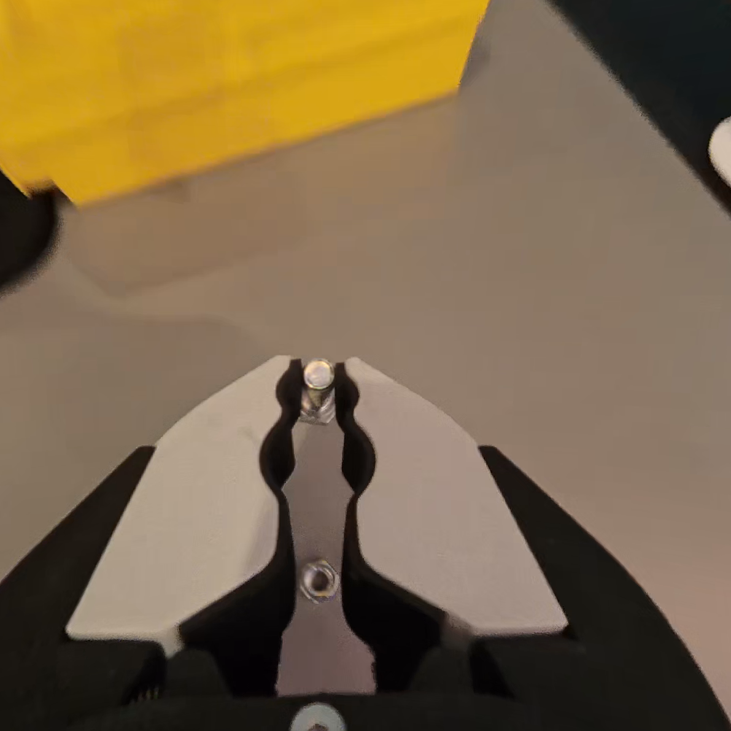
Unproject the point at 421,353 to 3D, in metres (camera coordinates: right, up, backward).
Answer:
(0.030, 0.005, -0.276)

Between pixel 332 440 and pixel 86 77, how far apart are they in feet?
0.72

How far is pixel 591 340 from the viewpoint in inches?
11.10

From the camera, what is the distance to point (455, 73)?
1.100 feet

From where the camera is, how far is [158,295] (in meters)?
0.29

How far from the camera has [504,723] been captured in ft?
0.17

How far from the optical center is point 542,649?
6.2 centimetres

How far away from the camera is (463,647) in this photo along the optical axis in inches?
2.46

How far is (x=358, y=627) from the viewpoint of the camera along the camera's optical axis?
0.07 metres

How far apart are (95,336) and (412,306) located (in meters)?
0.18

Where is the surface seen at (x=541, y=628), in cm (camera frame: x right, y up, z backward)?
(2.3, -3.5, -6.5)

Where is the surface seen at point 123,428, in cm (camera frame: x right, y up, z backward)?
(-13.2, -3.5, -25.5)

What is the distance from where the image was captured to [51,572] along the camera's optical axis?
6.6 cm

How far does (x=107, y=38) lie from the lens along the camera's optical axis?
0.23m
